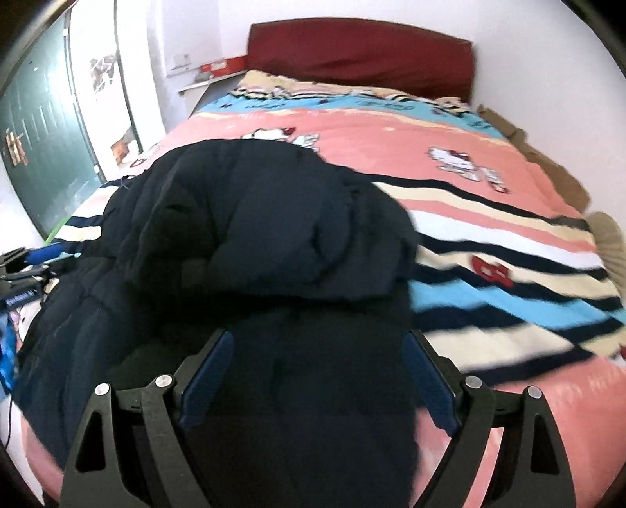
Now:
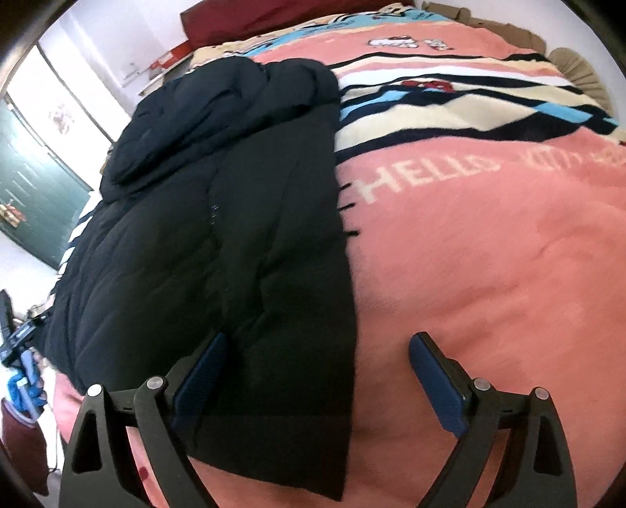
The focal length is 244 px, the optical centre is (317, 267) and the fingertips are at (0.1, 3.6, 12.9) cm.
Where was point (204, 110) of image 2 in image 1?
[282, 263]
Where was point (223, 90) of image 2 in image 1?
[308, 236]
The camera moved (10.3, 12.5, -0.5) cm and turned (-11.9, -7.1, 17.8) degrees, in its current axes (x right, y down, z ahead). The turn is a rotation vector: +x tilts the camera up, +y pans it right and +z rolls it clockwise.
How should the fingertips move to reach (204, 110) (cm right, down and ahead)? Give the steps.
Same point in image 1: (282, 263)
Lens distortion: too large to triangulate
Depth ≈ 18.7 cm
Right of the camera ≈ -11.4 cm
Down from the camera ≈ -15.8 cm
Offset = (right, down, depth) - fingertips = (-11.4, -15.8, 18.7) - (0.1, 3.6, 12.9) = (-11.5, -19.4, 5.8) cm
Is that point where the fingertips would close? no
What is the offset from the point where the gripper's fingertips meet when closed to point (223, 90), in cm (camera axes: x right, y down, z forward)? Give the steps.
Same point in image 1: (308, 236)
Lens distortion: too large to triangulate
Depth ≈ 19.2 cm
Right of the camera ≈ -9.9 cm
Down from the camera ≈ -18.8 cm
Offset = (right, down, depth) - fingertips = (-9.9, -18.8, 19.2) - (0.1, 3.6, 12.9) = (-10.0, -22.4, 6.3) cm
Is that point where the fingertips would close? no
